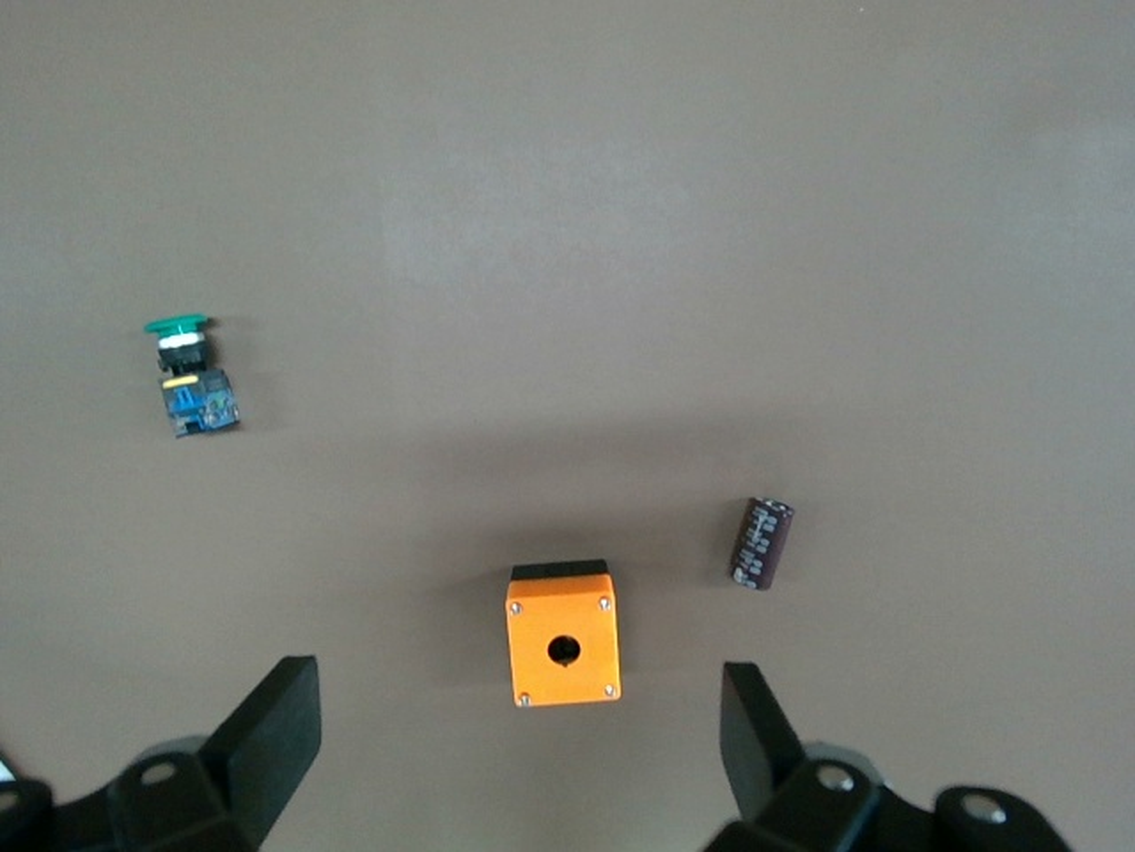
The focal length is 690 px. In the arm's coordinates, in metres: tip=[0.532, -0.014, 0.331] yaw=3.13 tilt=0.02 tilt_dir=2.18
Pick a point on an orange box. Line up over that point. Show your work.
Orange box: at (561, 611)
Where the gripper would land: (546, 449)
Gap right in the picture ≈ 0.009 m
Gap up in the picture ≈ -0.100 m
Picture right, in the arm's axes = (cos(yaw), sin(yaw)) = (cos(3.13), sin(3.13)) = (-1.000, 0.012)
Picture up, in the arm's axes = (-sin(yaw), cos(yaw)) = (-0.012, -1.000)
Move = gap right × picture right + gap up × picture up = 0.009 × (-1.000, 0.012) + (-0.100) × (-0.012, -1.000) = (-0.008, 0.100) m
New position = tip + move = (0.532, -0.014) + (-0.008, 0.100) = (0.524, 0.086) m
Distance to move = √((-0.008)² + 0.100²) = 0.100 m
Lined up before moving (within 0.02 m)? 0.100 ≥ 0.02, so no
